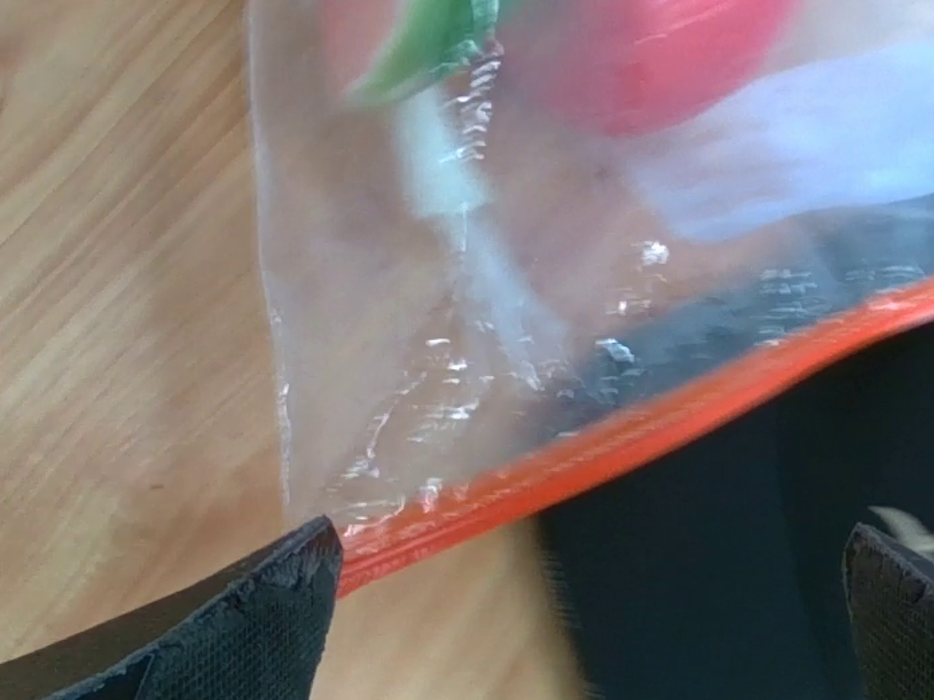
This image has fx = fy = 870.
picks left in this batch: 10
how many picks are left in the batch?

10 picks

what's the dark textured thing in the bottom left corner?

a gripper finger

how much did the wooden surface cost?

can't tell from the photo

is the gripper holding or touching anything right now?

One finger overlaps a corner of the clear plastic with the orange edge, but I can't tell if it's actually touching it.

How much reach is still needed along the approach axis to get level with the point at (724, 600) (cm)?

Around 3.7 centimeters

